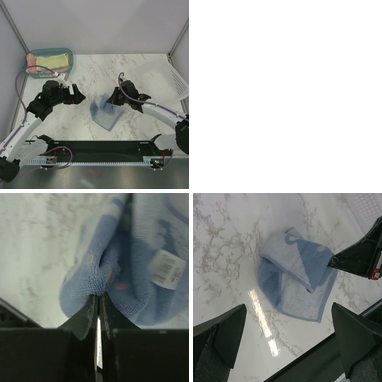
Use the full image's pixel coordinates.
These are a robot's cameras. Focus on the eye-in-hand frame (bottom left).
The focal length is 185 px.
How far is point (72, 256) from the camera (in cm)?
31.7
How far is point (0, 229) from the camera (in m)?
0.454
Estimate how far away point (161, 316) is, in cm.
20.3
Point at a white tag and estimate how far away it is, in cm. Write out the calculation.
Location: (167, 267)
Opposite edges: (158, 285), (172, 254)
Size in pixels = √((172 - 158)² + (285 - 254)²) = 34 px
Real size ≈ 3.6 cm
Depth = focal length × real size / size in pixels = 185 × 3.6 / 34 = 19.6 cm
